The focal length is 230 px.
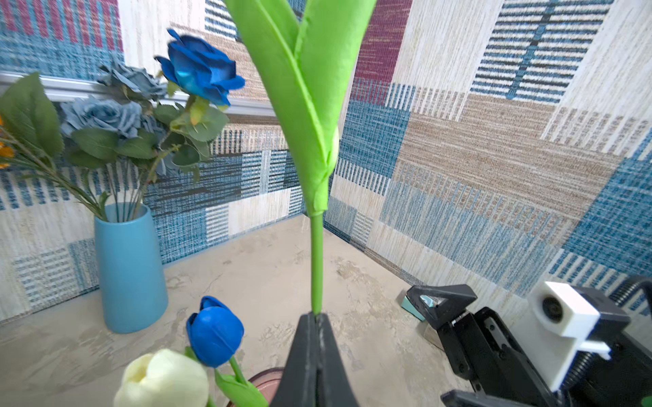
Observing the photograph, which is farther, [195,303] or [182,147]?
[195,303]

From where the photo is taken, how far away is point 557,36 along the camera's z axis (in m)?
0.43

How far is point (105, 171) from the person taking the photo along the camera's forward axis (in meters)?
0.45

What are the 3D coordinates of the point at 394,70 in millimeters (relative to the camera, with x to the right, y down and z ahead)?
(231, -338, 649)

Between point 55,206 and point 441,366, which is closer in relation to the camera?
point 55,206

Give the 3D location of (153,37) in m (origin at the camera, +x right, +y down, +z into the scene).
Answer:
(-0.294, -0.275, 0.421)

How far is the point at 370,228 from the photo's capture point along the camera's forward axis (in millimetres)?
808

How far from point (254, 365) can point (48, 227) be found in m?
0.45

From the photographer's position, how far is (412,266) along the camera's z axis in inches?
28.63

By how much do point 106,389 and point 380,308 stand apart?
538mm

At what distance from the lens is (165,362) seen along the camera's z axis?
0.11m

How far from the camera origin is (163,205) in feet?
1.83

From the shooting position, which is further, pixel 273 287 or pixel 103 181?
pixel 273 287

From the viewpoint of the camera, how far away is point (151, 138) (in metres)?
0.35

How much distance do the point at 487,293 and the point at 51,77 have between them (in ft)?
3.20

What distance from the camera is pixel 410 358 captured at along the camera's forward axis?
0.48 metres

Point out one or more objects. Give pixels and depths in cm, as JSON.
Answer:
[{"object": "white tulip", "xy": [162, 381], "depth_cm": 11.0}]

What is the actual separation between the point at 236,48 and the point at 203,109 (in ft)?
1.30
